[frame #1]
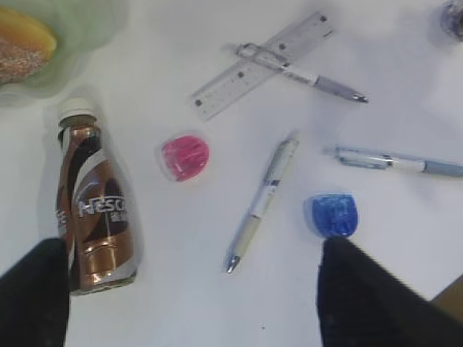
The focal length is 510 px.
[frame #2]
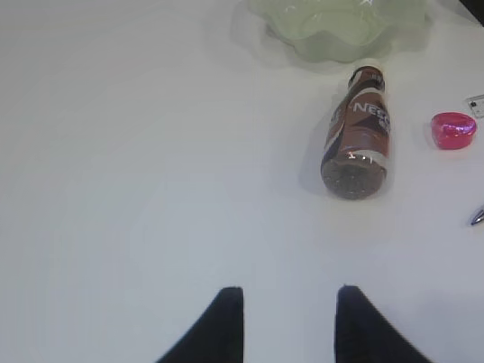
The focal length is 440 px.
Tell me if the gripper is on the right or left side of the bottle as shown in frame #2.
Left
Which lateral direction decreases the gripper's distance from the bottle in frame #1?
Left
